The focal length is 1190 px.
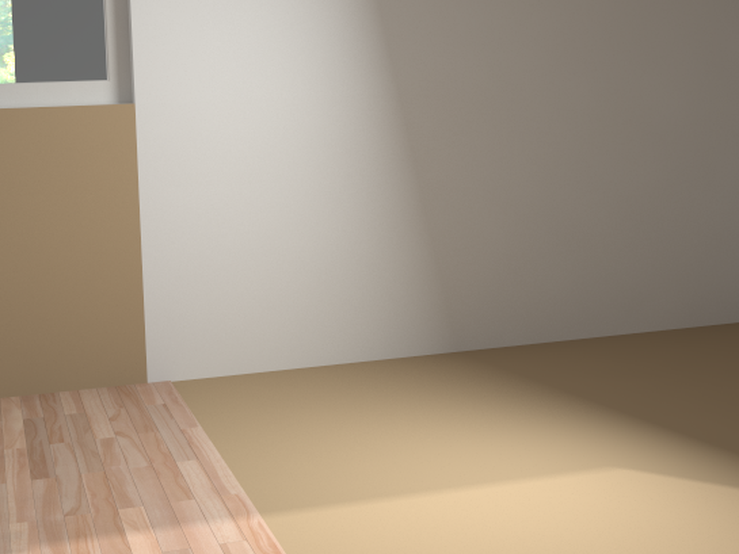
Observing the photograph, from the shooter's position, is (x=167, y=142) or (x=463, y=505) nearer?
(x=463, y=505)

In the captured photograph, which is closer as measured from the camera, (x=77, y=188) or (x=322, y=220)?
(x=77, y=188)

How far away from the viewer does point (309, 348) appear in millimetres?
5842

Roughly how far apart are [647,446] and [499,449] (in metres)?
0.54

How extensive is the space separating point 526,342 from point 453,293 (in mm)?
490

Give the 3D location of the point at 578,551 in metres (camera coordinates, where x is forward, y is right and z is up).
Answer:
(3.55, 0.60, -0.79)

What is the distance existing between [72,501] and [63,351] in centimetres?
152

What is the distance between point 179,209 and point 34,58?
0.95 metres

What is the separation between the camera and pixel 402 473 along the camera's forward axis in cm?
427

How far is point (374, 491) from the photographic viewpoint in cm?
410

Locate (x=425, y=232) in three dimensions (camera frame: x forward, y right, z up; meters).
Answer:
(5.94, 0.28, 0.23)

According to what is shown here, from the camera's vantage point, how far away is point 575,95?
239 inches

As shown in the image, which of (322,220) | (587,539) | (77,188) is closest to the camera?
(587,539)

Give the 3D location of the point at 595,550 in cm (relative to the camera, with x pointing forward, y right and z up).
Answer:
(355, 65, -79)

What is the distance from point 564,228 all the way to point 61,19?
2.71 meters

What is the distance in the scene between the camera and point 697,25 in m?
6.25

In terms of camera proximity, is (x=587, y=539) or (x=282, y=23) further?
(x=282, y=23)

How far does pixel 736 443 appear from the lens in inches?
177

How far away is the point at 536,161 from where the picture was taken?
239 inches

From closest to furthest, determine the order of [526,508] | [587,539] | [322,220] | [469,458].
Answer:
[587,539] < [526,508] < [469,458] < [322,220]

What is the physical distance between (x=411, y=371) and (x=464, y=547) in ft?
7.03

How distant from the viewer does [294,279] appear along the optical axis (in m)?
5.77

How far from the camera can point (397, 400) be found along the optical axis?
17.1 ft
